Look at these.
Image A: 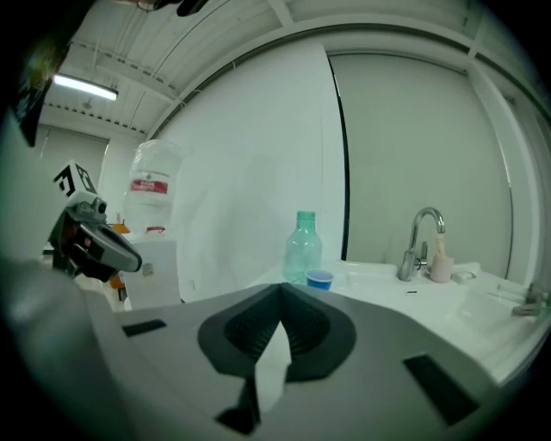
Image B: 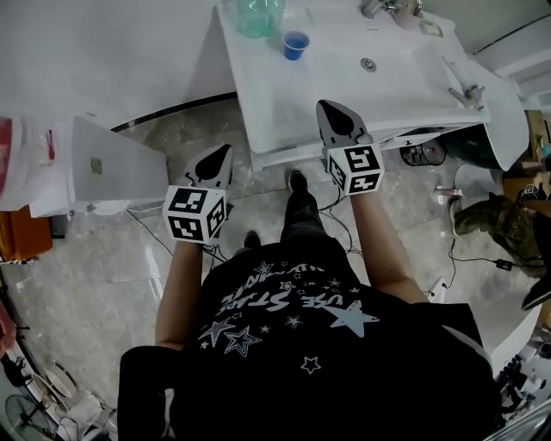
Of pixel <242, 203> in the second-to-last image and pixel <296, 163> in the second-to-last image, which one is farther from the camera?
Pixel <242, 203> in the second-to-last image.
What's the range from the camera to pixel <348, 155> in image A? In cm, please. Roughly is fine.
Approximately 60 cm.
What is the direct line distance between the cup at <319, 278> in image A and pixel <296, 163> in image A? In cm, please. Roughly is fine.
Approximately 50 cm.
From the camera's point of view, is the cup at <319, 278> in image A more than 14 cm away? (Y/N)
Y.
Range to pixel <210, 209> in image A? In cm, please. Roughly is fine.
Approximately 83 cm.
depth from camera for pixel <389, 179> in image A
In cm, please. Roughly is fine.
Approximately 51 cm.
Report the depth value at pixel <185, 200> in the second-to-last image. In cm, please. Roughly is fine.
Approximately 101 cm.
